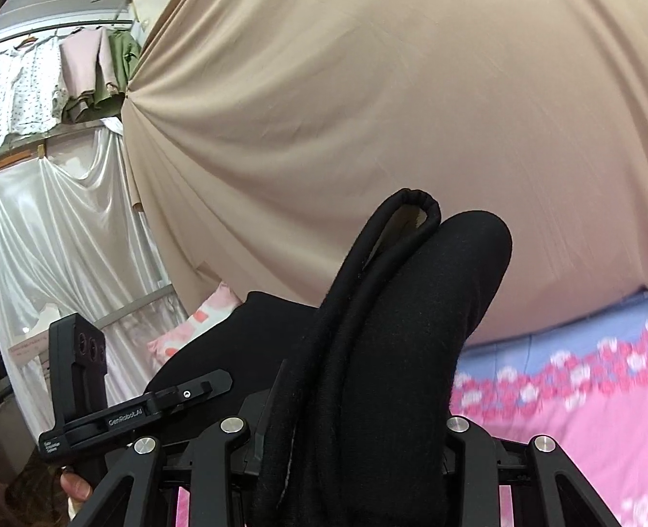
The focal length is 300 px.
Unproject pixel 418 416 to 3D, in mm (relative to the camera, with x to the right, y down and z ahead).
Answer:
(26, 42, 72)

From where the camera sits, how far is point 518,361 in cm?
41.6

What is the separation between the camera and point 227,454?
0.066 meters

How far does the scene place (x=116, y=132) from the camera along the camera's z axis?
0.916m

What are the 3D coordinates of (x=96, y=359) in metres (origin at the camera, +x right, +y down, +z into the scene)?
(-0.211, 0.080, 0.205)

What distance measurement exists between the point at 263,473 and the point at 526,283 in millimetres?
431

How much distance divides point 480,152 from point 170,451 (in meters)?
0.413

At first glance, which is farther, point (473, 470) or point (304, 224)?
point (304, 224)

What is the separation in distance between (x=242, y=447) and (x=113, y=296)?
39.73 inches

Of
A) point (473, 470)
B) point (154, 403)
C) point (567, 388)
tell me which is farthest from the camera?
point (567, 388)

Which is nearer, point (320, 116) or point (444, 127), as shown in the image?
point (444, 127)

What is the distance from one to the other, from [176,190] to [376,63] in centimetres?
72.5

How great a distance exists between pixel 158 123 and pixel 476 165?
0.791 m

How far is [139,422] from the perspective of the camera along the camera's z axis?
0.486ft

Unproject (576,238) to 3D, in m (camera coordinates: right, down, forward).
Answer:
(0.340, -0.045, 0.299)

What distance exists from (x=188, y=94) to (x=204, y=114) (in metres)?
0.097

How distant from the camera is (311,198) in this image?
1.649 ft

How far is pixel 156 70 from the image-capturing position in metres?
0.640

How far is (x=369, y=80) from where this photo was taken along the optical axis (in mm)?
359

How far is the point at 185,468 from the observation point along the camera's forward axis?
0.203 ft

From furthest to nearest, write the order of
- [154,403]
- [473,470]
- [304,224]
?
[304,224], [154,403], [473,470]

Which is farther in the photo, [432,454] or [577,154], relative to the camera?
[577,154]

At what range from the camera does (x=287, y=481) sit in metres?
0.067
